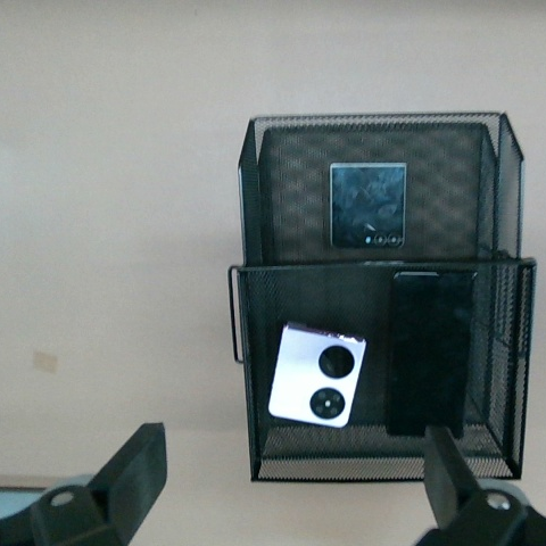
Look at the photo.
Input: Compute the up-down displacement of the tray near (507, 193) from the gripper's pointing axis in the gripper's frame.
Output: 0.106 m up.
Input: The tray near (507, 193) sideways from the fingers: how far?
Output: 0.180 m to the right.
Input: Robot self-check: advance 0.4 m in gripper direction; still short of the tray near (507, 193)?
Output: No.
